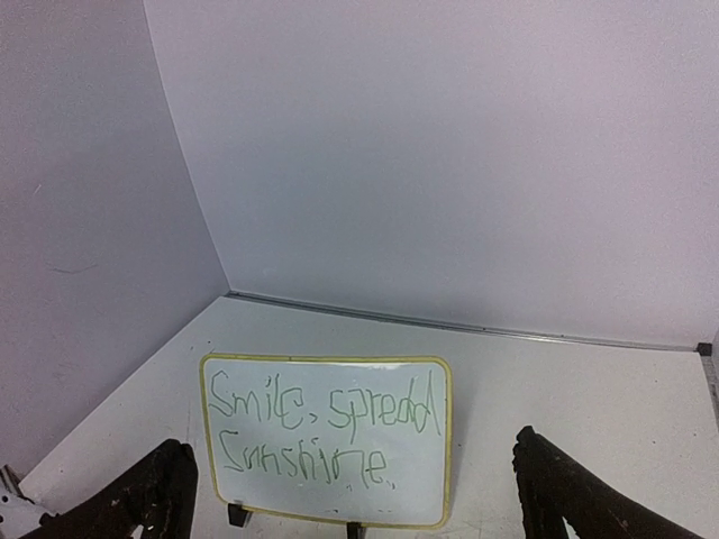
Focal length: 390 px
Question: How far do you reckon the whiteboard located at column 415, row 483 is from the point at column 124, row 444, in mm? A rough figure will do. Return JSON.
Answer: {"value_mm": 535}

Question: What's the camera's distance to the whiteboard located at column 415, row 483, in mm? A rough figure will do. Return JSON.
Answer: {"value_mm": 379}

Question: Let me know the depth of the point at column 526, row 481. (Unit: mm) A rough figure will do. Return JSON.
Answer: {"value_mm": 89}

